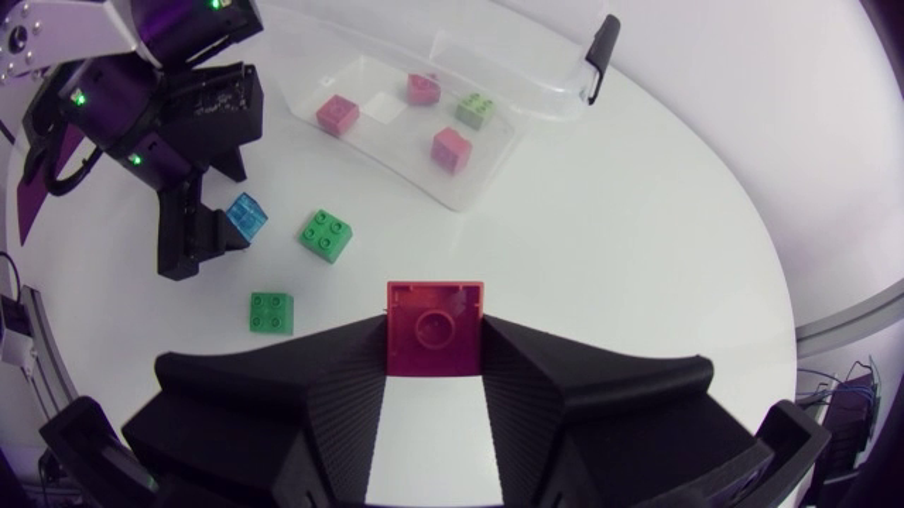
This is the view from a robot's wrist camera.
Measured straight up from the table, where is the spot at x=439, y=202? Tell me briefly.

Its height is 0.0 cm.

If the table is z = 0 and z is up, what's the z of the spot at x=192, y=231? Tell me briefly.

It's 9.9 cm up.

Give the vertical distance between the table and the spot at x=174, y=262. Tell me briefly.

Its height is 10.2 cm.

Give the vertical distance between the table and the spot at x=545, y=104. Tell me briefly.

It's 16.9 cm up.

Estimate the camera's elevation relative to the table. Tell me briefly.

The camera is at 25.6 cm.

